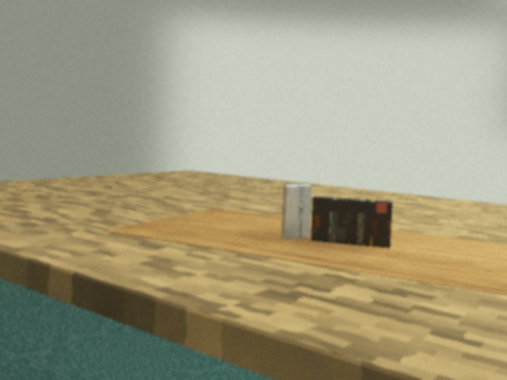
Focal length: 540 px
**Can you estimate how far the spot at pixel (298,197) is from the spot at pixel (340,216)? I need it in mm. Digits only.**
55

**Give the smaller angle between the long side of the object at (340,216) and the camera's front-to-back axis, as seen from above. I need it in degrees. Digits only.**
70

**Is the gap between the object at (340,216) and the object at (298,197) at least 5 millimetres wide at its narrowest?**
Yes

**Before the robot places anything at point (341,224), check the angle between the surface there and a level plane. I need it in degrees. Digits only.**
90

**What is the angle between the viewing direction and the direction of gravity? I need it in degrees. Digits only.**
83

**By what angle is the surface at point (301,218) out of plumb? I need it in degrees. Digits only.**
0

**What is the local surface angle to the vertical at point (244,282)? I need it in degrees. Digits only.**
90

